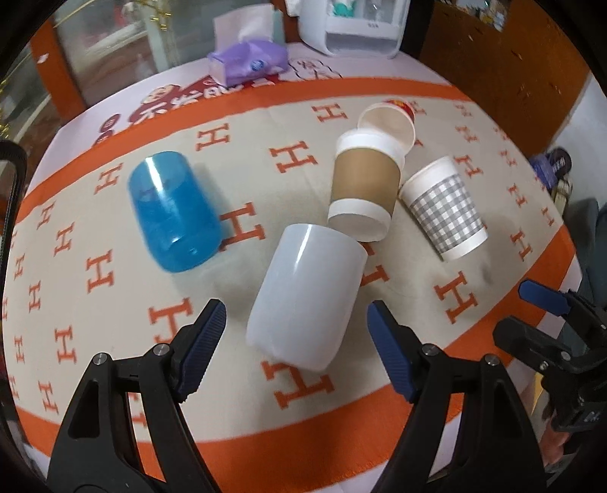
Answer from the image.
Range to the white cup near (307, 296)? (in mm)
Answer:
Its depth is about 138 mm.
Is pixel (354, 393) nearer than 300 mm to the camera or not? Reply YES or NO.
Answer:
YES
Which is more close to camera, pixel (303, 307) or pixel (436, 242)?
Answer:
It looks like pixel (303, 307) is nearer.
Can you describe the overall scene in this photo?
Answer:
A gripper with dark jaws reaches over a table covered by a cream cloth with an orange border and a repeating orange letter H pattern. Several cups lie on the cloth, including a translucent blue one and a glossy white one. Behind them is a purple tissue pack with a tissue sticking out.
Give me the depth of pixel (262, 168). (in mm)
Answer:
About 254 mm from the camera.
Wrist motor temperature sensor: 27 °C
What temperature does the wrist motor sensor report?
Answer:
The wrist motor sensor reports 27 °C.
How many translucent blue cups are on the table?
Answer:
There is one translucent blue cup.
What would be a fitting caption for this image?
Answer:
Gripper reaching toward cups on a patterned tablecloth
